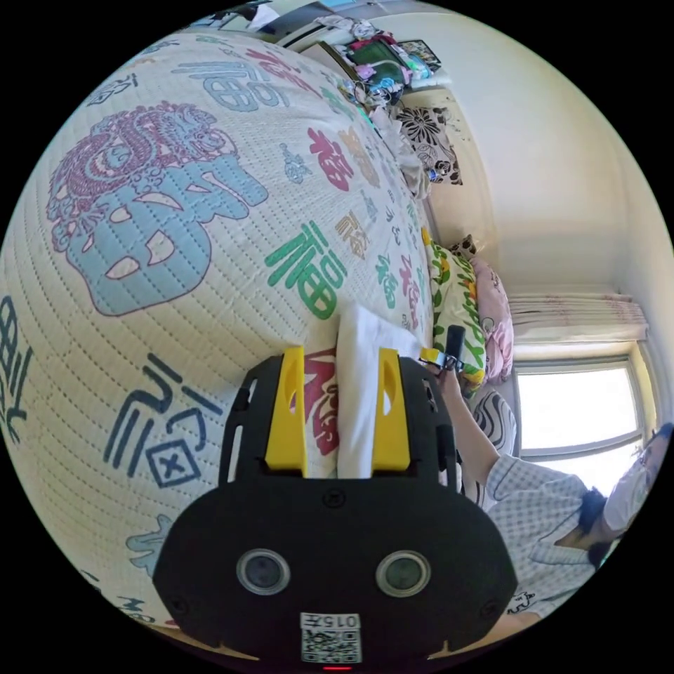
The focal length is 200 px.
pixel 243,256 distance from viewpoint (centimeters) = 13.8
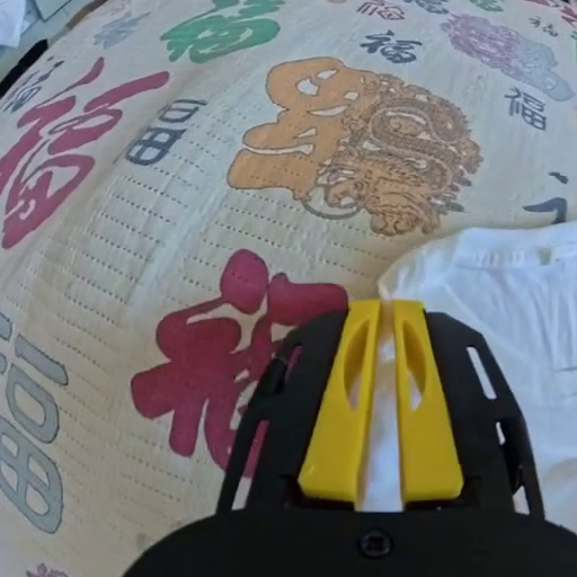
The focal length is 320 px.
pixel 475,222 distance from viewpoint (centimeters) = 19.8
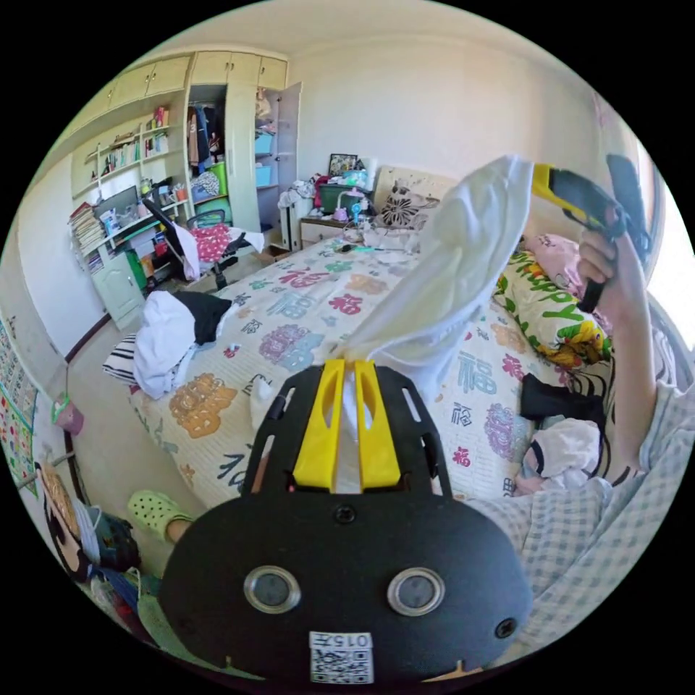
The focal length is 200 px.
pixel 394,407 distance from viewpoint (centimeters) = 8.7
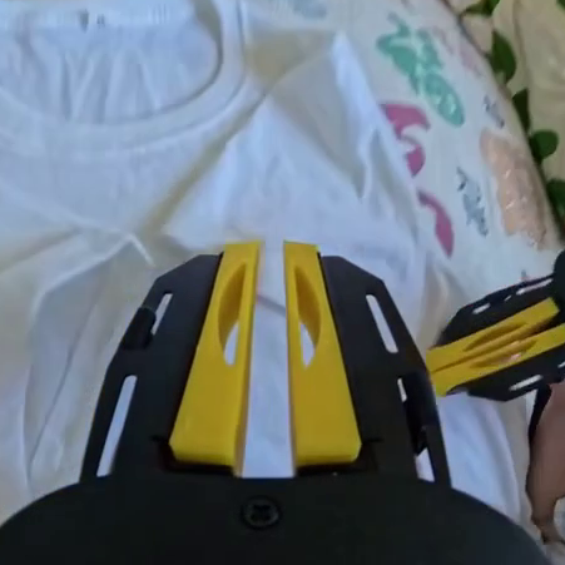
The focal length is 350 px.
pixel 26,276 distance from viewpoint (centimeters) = 14.2
